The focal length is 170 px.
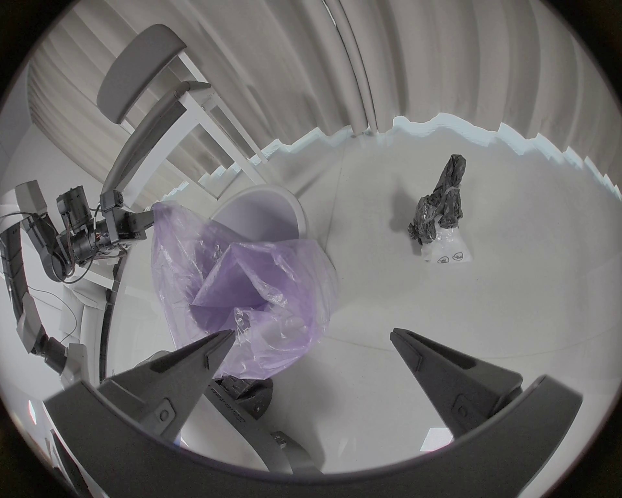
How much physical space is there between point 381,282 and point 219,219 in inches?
13.66

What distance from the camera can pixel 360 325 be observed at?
0.325m

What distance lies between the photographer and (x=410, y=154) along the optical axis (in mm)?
445

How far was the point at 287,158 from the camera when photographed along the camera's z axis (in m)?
0.693

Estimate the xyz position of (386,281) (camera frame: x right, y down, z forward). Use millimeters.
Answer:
(165, 69, 340)

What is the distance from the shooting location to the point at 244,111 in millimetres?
598

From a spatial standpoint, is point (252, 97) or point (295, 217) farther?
point (252, 97)

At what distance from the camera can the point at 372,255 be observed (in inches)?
14.82

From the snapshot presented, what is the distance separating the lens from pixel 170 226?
21.2cm

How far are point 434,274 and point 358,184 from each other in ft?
1.060

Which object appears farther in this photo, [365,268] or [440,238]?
[365,268]

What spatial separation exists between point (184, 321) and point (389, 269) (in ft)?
1.240

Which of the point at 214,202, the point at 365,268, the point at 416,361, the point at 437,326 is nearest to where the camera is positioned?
the point at 416,361

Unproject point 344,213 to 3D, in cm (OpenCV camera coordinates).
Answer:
(9.5, -9.9, 45.5)

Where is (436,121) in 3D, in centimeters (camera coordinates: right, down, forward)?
(48.6, -48.9, 45.3)

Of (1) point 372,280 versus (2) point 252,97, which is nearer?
(1) point 372,280

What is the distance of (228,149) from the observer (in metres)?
0.340

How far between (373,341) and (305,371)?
0.163 m

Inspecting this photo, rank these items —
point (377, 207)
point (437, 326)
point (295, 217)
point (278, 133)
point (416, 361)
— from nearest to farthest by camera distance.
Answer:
point (416, 361) < point (295, 217) < point (437, 326) < point (377, 207) < point (278, 133)

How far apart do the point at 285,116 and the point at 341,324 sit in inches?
29.67

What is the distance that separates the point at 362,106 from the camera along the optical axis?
44.2cm

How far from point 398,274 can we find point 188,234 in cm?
40.1

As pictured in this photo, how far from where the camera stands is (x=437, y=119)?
0.456 meters
